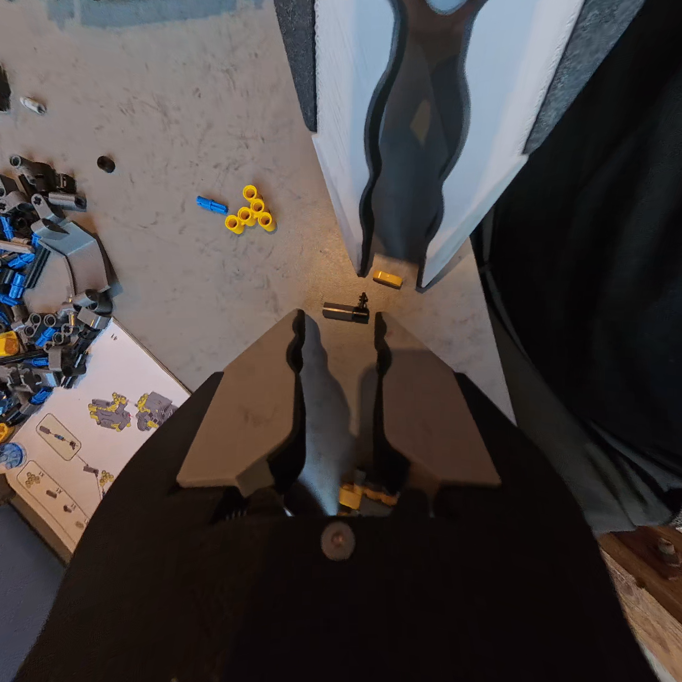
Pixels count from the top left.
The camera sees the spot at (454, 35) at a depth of 14 centimeters.
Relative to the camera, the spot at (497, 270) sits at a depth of 23 centimeters.
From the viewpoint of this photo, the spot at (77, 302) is 15 centimeters away.
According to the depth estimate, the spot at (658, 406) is 16 centimeters from the camera.
